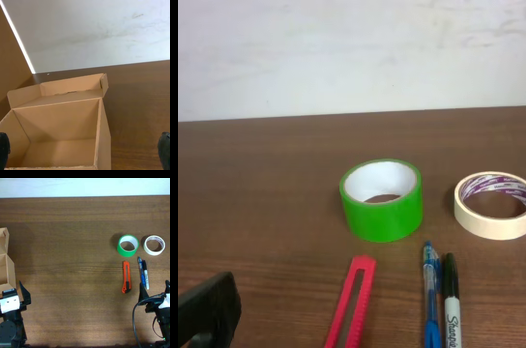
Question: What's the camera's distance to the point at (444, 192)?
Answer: 387 mm

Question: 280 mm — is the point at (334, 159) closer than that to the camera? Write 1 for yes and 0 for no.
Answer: 0

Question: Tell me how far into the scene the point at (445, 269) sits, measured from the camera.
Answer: 285 mm

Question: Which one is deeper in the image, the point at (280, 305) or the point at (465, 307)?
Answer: The point at (280, 305)

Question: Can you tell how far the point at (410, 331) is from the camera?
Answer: 249 mm

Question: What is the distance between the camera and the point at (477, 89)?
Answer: 562 mm

